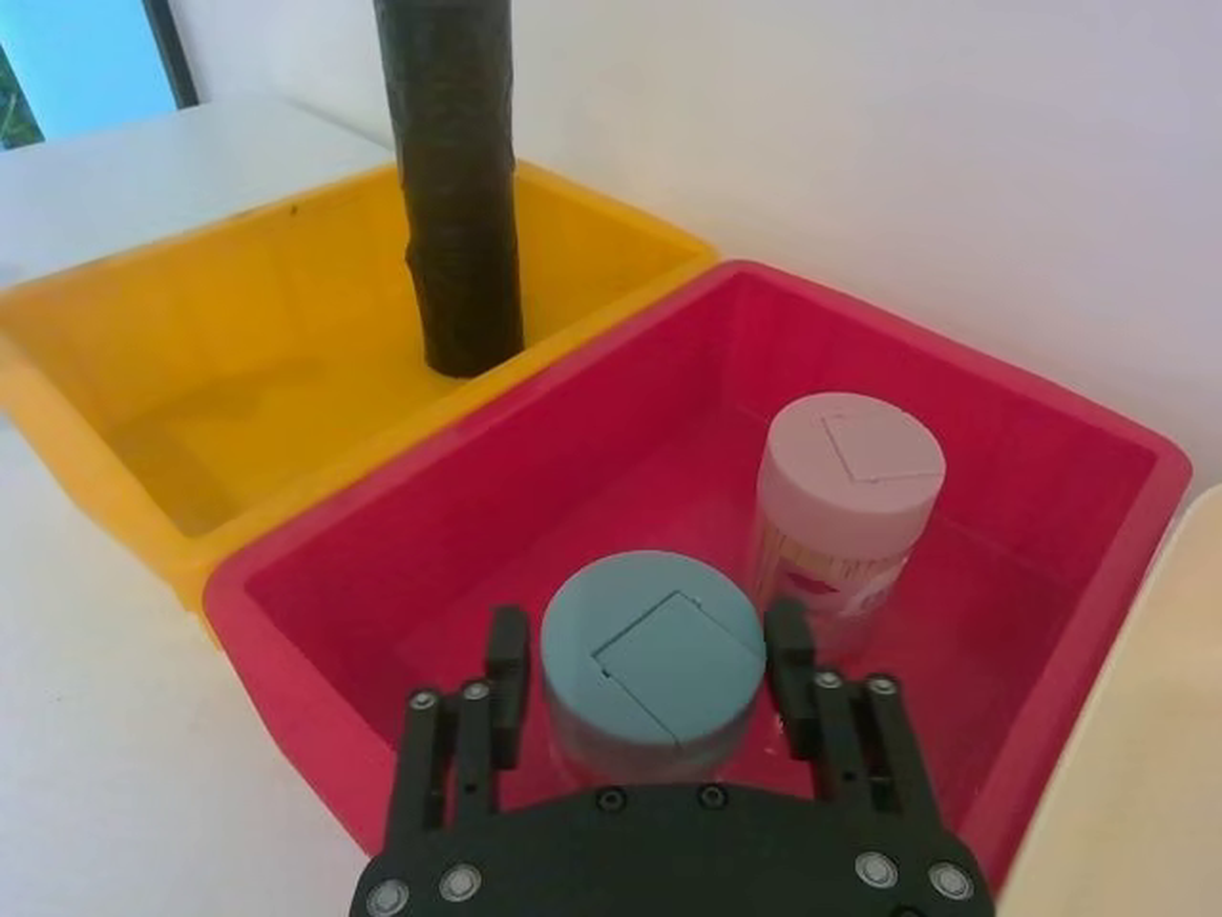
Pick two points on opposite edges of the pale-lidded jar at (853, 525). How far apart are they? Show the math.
Actual span ≈ 4.9 cm
Opposite edges: (758, 472), (910, 557)
Apparent span = sqrt((910 - 758)^2 + (557 - 472)^2) = 174 px
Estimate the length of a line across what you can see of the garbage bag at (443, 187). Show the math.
Actual span ≈ 4.5 cm
Opposite edges: (403, 189), (514, 185)
Apparent span = sqrt((514 - 403)^2 + (189 - 185)^2) = 111 px
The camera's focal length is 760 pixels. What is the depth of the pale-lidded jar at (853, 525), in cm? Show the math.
Distance = focal length * actual span / apparent span = 760 * 4.9 / 174 = 21.4 cm
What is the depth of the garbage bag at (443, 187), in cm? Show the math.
Distance = focal length * actual span / apparent span = 760 * 4.5 / 111 = 30.8 cm
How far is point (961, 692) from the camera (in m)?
0.249
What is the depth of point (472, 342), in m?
0.349
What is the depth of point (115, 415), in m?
0.328
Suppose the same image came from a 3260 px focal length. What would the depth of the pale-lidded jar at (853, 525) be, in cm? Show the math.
Distance = focal length * actual span / apparent span = 3260 * 4.9 / 174 = 91.8 cm
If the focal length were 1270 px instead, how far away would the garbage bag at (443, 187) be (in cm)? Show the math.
Distance = focal length * actual span / apparent span = 1270 * 4.5 / 111 = 51.5 cm
